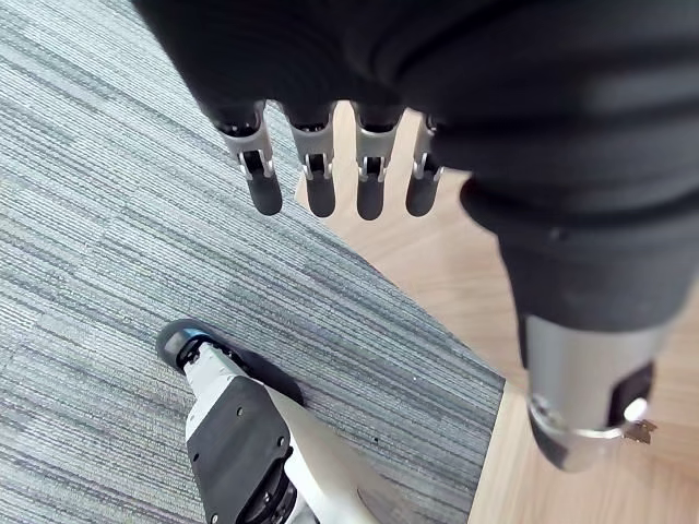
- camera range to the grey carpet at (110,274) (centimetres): 39
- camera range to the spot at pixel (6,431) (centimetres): 34
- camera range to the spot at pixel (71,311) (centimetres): 38
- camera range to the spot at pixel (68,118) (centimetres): 41
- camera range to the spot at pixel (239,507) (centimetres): 14
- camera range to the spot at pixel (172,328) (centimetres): 39
